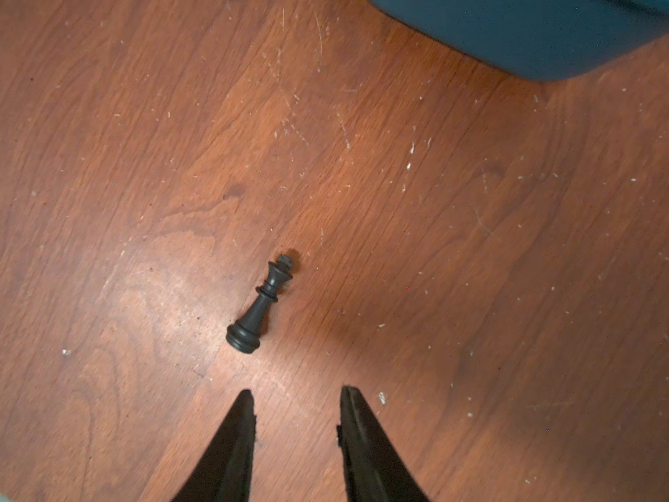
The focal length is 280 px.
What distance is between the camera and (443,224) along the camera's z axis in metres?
0.152

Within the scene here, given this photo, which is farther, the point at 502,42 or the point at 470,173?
the point at 470,173

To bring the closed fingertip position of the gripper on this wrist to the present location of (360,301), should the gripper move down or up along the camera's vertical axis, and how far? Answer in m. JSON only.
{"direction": "up", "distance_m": 0.025}

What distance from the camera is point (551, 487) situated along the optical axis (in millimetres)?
165

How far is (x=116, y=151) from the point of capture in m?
0.135

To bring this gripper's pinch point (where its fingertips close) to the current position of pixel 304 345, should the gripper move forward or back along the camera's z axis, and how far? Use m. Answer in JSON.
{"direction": "forward", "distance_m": 0.053}

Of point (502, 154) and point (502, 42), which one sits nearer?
point (502, 42)

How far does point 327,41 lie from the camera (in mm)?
142

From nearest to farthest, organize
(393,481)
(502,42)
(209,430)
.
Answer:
(393,481) → (502,42) → (209,430)

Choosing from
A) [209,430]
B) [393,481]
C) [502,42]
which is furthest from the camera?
[209,430]

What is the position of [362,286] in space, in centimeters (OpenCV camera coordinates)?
(1.4, 1.7, 15.0)

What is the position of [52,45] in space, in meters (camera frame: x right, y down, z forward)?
(-0.147, -0.100, 0.129)

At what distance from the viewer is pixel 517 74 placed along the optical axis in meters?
0.145

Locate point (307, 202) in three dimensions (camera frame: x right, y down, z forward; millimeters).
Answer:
(-15, -23, 145)

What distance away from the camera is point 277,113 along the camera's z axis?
0.464 ft

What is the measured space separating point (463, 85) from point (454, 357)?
0.130m

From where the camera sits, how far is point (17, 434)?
5.36 inches

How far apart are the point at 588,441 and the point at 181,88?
0.274 metres

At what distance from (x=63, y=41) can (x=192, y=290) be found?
0.453ft

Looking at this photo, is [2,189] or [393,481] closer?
[393,481]

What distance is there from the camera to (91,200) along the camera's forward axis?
0.441ft

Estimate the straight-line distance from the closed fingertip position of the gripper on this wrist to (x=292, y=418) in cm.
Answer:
6.6

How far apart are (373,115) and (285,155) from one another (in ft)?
0.160

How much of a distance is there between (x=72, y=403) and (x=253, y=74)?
0.191m

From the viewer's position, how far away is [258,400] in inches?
5.81

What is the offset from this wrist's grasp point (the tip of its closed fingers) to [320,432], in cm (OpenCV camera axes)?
(0.2, 4.1, 5.7)

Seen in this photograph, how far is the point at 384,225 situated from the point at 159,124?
0.126 meters
